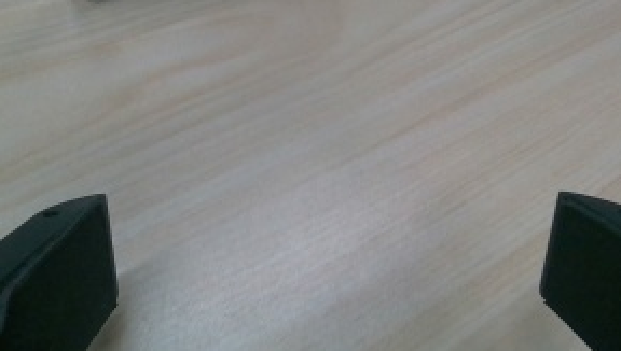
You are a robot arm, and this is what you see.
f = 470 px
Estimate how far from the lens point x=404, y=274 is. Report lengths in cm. About 12.2 cm
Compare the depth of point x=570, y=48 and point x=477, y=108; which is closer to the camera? Point x=477, y=108
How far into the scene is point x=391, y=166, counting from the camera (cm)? About 14.0 cm
